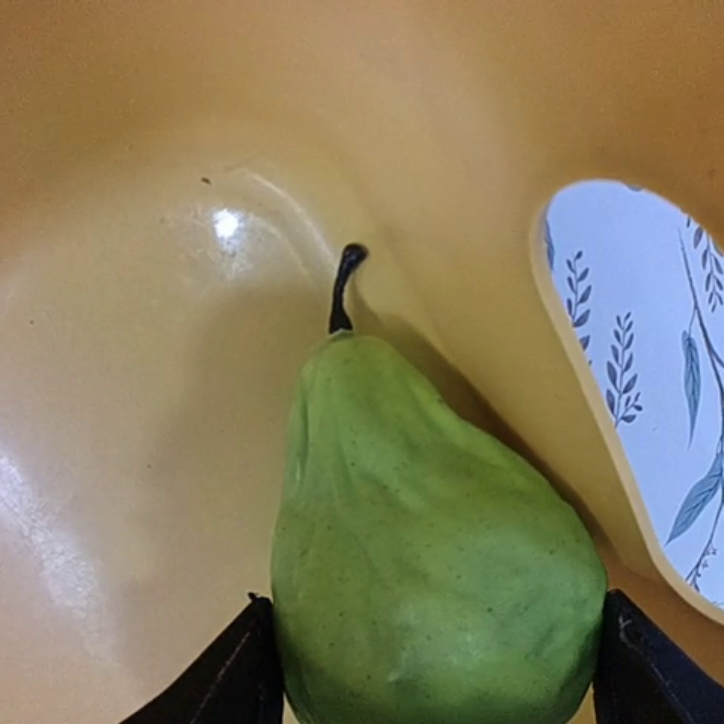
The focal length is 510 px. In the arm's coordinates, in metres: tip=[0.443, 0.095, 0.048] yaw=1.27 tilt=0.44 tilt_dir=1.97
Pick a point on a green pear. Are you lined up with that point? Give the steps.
Green pear: pixel (439, 584)
Where the gripper would land: (437, 621)
Gap right in the picture ≈ -0.006 m
Gap up in the picture ≈ 0.022 m
Picture right, in the arm's axes = (cos(yaw), sin(yaw)) = (cos(1.27), sin(1.27)) = (0.296, 0.955)
Picture up, in the arm's axes = (-sin(yaw), cos(yaw)) = (-0.955, 0.296)
Move = gap right × picture right + gap up × picture up = -0.006 × (0.296, 0.955) + 0.022 × (-0.955, 0.296) = (-0.023, 0.001) m
Goal = tip + move = (0.443, 0.095) + (-0.023, 0.001) = (0.420, 0.096) m
Distance to move = √((-0.023)² + 0.001²) = 0.023 m
Lined up (within 0.02 m)? 0.023 ≥ 0.02, so no
